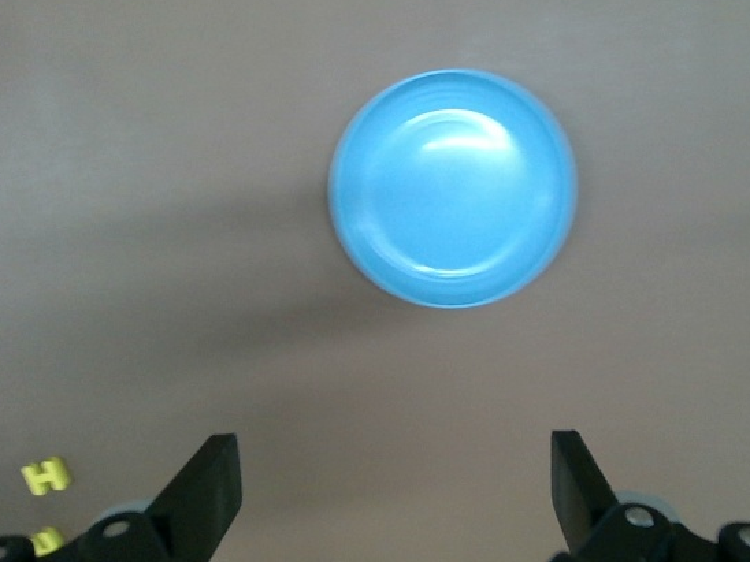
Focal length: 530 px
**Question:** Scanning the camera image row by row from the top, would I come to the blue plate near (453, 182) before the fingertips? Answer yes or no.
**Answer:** Yes.

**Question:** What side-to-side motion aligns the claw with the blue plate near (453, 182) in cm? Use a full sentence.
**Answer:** The left/right displacement of the blue plate near (453, 182) relative to the tool tip is 3.3 centimeters to the right.

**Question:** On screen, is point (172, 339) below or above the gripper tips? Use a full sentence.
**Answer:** In the camera image, point (172, 339) is above the gripper tips.

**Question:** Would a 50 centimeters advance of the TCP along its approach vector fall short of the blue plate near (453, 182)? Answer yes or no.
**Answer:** No.

